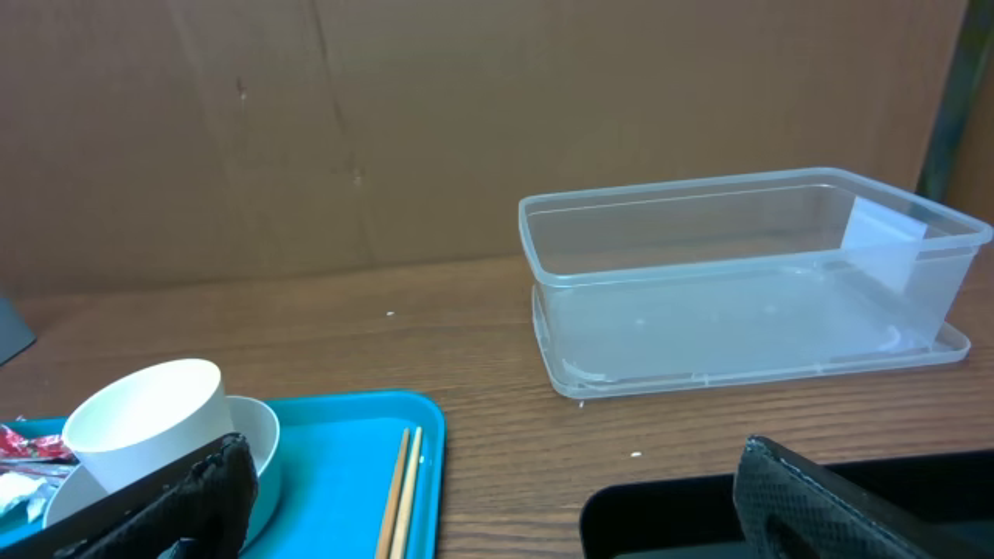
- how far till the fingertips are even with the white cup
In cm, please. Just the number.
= 11.6
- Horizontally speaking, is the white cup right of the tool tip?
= Nope.
